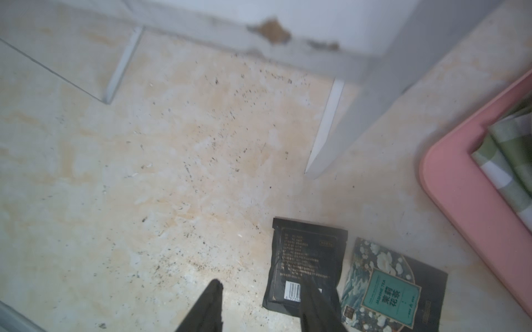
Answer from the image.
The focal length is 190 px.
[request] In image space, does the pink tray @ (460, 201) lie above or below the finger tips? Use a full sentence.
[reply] The pink tray @ (460, 201) appears above the finger tips in the picture.
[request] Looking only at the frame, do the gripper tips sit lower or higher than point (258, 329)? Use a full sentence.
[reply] In the frame, the gripper tips appear higher than point (258, 329).
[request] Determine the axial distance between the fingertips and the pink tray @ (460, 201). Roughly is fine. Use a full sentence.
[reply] The forward offset of the pink tray @ (460, 201) from the gripper's fingertips along the tool axis is 9 cm.
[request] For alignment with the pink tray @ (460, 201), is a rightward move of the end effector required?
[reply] yes
